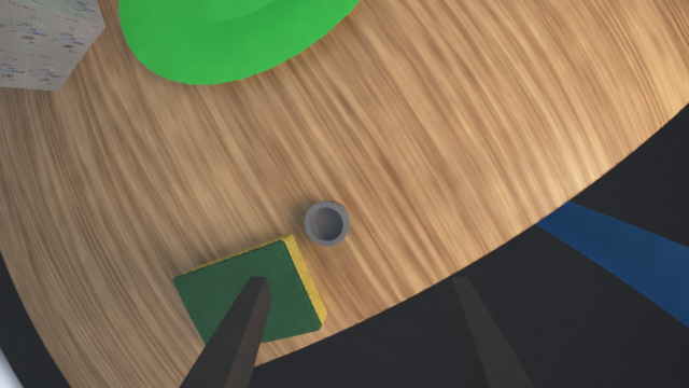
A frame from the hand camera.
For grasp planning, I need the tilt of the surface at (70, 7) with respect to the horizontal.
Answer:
90°
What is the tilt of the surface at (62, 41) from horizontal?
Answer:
90°
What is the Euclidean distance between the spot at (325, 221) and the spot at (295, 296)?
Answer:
5.6 centimetres
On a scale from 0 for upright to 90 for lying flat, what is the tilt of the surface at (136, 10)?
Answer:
81°
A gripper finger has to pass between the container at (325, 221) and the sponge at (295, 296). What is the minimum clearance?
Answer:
1.5 centimetres
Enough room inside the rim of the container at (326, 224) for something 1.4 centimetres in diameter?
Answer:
yes
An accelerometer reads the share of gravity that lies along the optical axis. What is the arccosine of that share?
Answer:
13°
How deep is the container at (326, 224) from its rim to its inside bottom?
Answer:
1.1 centimetres
